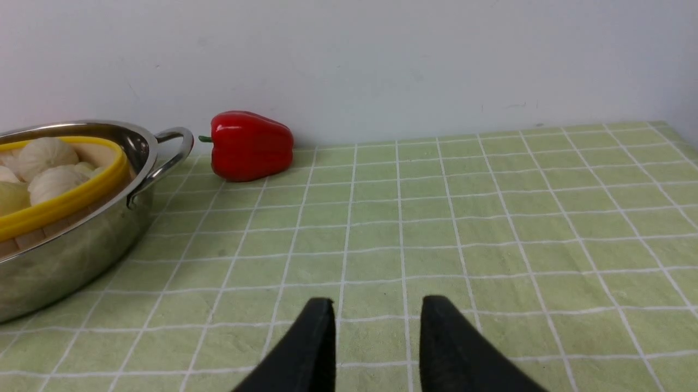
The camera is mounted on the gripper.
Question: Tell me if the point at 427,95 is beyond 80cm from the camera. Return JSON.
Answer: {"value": false}

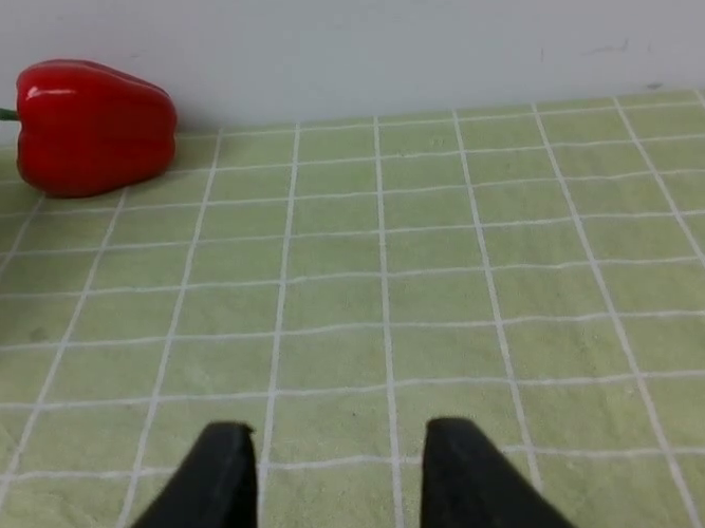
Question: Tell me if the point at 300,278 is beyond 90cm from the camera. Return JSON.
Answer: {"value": false}

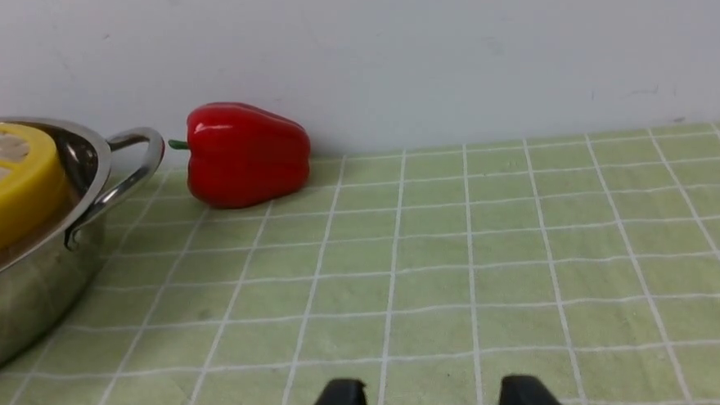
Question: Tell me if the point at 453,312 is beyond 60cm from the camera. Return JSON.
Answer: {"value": false}

